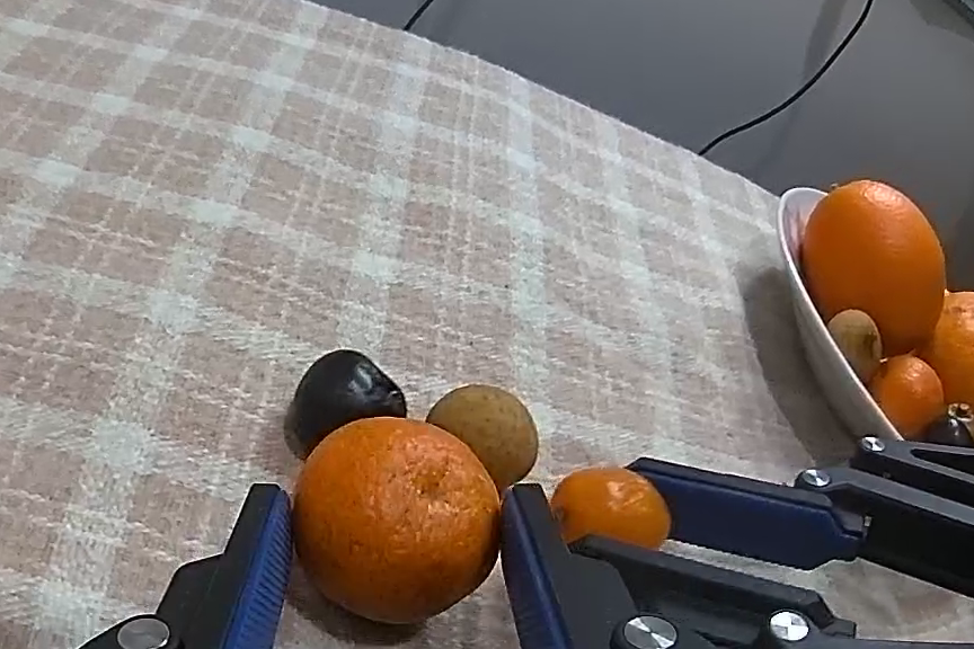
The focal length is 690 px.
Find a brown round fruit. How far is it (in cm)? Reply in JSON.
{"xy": [486, 428], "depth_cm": 15.3}
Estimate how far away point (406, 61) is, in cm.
28.3
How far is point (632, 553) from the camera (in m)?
0.122
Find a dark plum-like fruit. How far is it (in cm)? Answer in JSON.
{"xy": [346, 396], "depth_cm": 14.9}
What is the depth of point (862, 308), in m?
0.236
